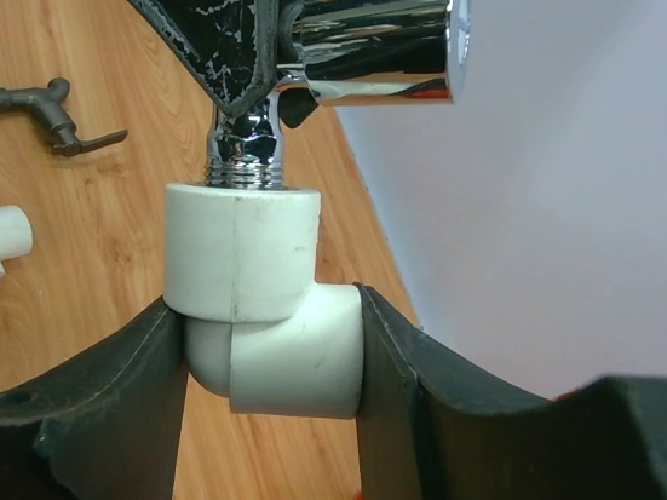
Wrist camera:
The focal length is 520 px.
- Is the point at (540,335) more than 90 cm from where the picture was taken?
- No
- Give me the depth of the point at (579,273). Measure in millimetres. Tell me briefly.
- The z-distance from the camera to the point at (579,273) is 655 mm.
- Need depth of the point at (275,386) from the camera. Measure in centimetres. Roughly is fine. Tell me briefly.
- The distance between the lens and the point at (275,386) is 12 cm.
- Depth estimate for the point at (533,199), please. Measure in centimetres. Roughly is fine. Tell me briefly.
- From the lens, the point at (533,199) is about 68 cm away.
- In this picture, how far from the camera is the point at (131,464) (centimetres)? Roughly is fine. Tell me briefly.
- From the lens, the point at (131,464) is about 8 cm away.
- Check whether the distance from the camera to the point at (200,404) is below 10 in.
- No
